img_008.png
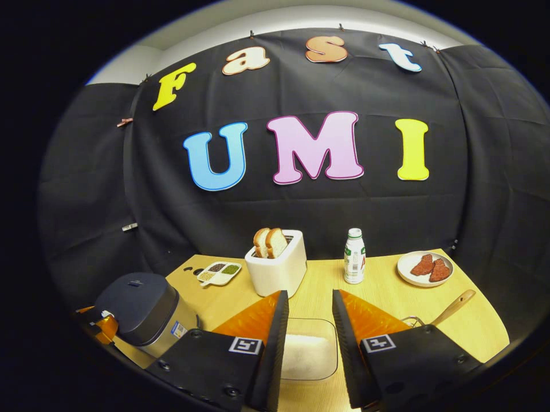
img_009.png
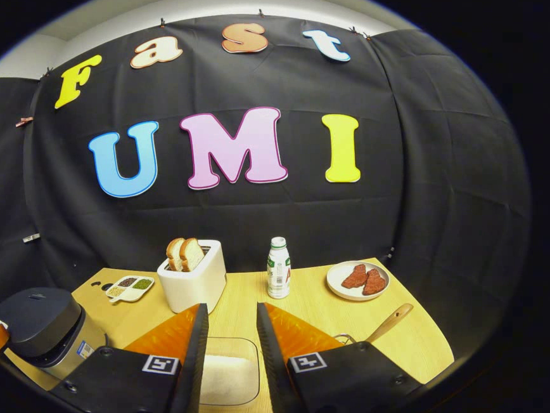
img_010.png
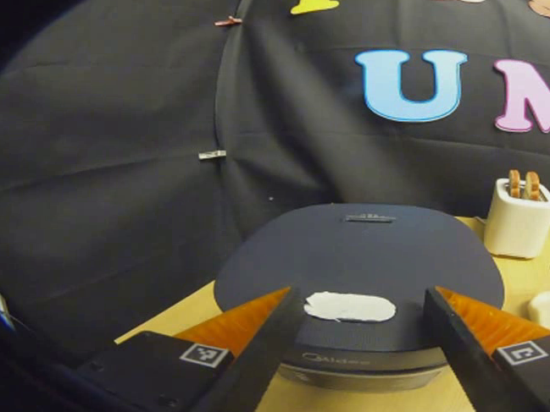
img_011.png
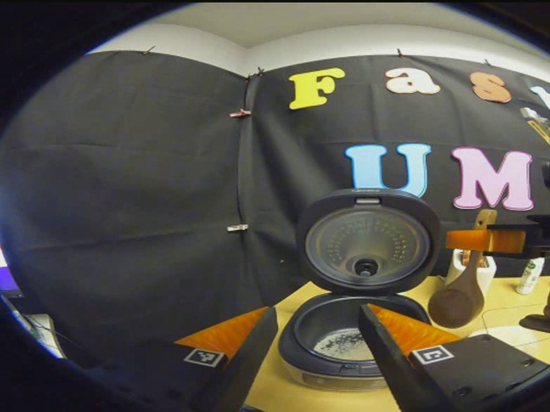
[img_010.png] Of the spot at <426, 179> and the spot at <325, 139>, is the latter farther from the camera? Yep.
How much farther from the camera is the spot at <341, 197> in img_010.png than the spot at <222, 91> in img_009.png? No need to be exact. 0.27 meters.
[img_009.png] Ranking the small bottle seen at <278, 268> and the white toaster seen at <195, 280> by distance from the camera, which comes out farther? The small bottle.
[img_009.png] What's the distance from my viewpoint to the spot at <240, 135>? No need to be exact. 0.69 meters.
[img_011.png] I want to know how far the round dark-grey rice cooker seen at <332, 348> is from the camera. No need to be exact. 0.34 meters.
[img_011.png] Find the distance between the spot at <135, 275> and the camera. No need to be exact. 0.73 meters.
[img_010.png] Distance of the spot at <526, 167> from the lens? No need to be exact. 0.54 meters.
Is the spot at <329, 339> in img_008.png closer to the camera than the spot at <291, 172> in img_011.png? Yep.
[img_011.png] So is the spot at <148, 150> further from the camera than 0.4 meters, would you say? Yep.
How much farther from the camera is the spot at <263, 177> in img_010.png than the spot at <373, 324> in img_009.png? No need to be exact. 0.69 meters.
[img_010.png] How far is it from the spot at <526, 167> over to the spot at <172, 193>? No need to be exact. 1.20 meters.
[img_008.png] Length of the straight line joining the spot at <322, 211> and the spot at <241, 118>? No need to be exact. 0.56 meters.
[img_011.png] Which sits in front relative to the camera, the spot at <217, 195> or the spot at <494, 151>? The spot at <494, 151>.
